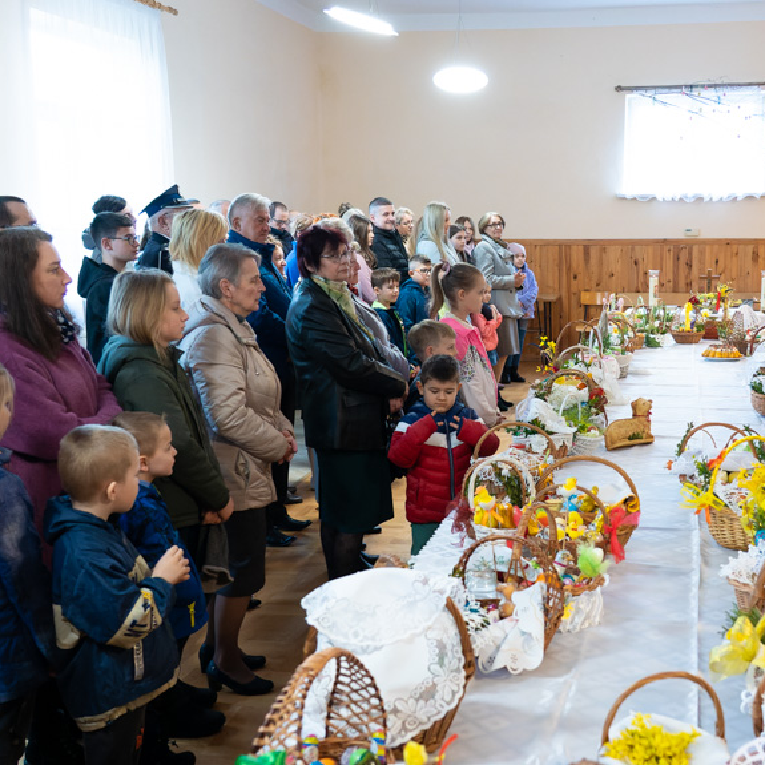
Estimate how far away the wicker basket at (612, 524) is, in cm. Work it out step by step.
Edge pixels: (542, 467), (630, 535)
Physical size ≈ 28.5 cm
Size in pixels = √((630 - 542)² + (535 - 467)²) = 111 px
Focal length ≈ 880 px
Depth = focal length · physical size / size in pixels = 880 · 28.5 / 111 = 225.9 cm
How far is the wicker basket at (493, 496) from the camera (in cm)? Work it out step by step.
Edge pixels: (498, 453), (498, 531)
Physical size ≈ 20.5 cm
Size in pixels = 531 - 453 = 78 px
Depth = focal length · physical size / size in pixels = 880 · 20.5 / 78 = 231.3 cm
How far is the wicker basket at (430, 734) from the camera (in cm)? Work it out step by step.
Edge pixels: (309, 626), (447, 732)
Physical size ≈ 29.9 cm
Size in pixels = √((447 - 309)² + (732 - 626)²) = 174 px
Depth = focal length · physical size / size in pixels = 880 · 29.9 / 174 = 151.2 cm
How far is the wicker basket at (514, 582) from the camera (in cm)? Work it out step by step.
Edge pixels: (464, 550), (561, 621)
Physical size ≈ 24.6 cm
Size in pixels = √((561 - 464)² + (621 - 550)²) = 120 px
Depth = focal length · physical size / size in pixels = 880 · 24.6 / 120 = 180.4 cm
